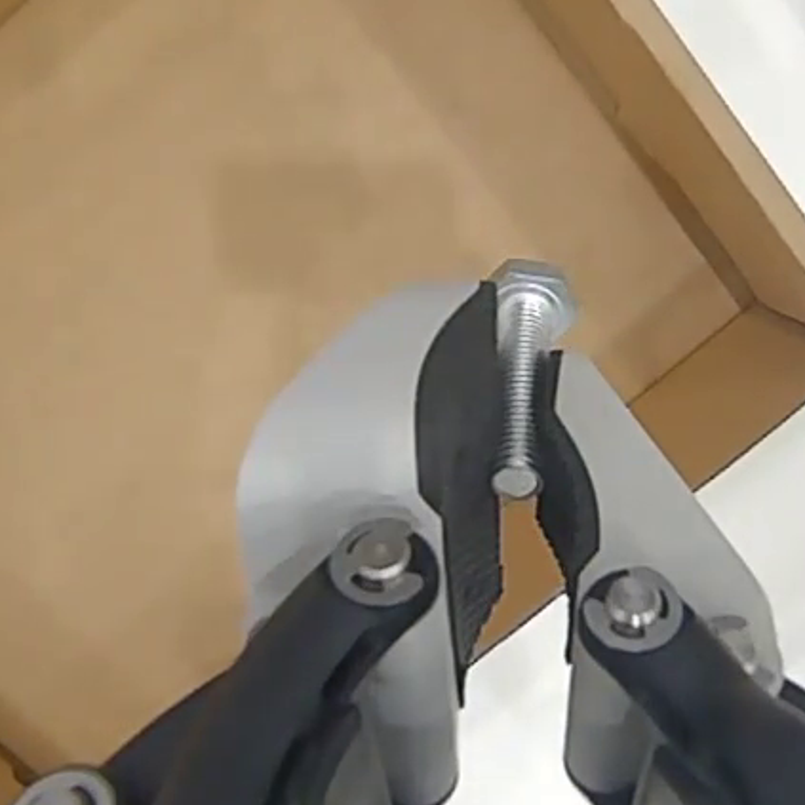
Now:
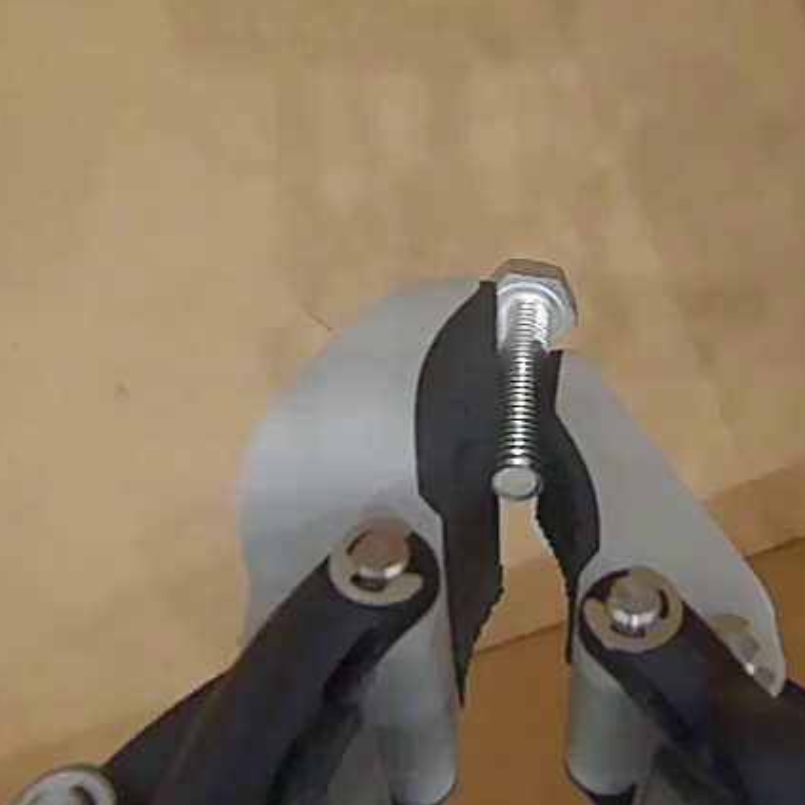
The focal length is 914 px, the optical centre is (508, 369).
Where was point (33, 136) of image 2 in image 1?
[108, 222]
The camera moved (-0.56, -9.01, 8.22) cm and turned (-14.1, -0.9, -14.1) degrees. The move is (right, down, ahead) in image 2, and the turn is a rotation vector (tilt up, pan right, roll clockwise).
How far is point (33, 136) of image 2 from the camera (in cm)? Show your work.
Same point in image 1: (108, 222)
Lens distortion: too large to triangulate
Depth ≈ 16.3 cm
